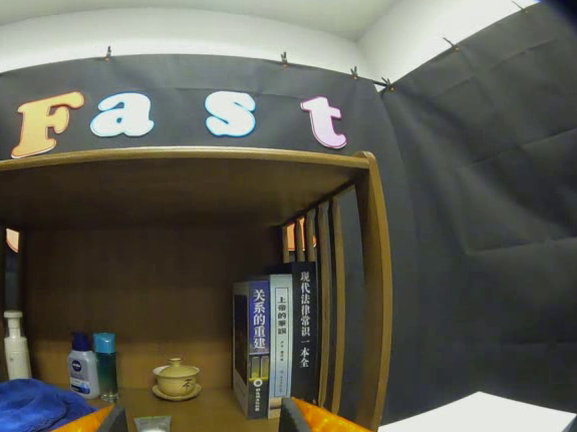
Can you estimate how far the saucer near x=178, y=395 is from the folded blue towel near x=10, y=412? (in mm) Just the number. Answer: 310
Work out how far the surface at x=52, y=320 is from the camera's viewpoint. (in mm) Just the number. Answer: 513
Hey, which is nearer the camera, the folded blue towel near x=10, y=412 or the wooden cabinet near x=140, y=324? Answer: folded blue towel
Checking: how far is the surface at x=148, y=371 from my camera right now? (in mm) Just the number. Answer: 547
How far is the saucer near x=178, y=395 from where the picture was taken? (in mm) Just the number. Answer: 469
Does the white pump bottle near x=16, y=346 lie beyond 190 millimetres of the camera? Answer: yes
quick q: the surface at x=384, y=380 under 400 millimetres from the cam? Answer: yes
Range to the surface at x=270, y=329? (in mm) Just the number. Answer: 460
